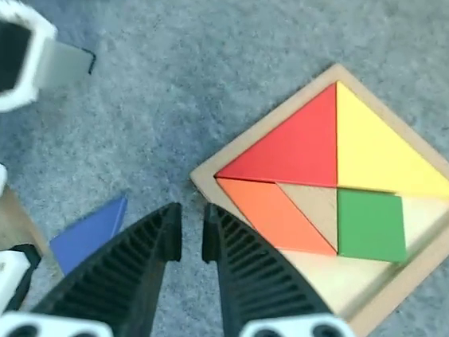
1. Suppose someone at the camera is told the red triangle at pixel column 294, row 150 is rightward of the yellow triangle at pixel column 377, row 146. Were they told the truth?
no
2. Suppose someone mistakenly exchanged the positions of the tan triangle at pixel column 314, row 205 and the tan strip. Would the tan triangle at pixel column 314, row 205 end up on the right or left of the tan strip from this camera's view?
left
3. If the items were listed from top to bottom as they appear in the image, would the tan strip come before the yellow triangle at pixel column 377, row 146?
no
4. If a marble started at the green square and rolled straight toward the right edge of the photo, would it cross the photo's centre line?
no
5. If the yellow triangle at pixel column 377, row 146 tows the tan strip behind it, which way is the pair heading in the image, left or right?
right
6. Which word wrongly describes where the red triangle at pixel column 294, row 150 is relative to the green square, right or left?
right
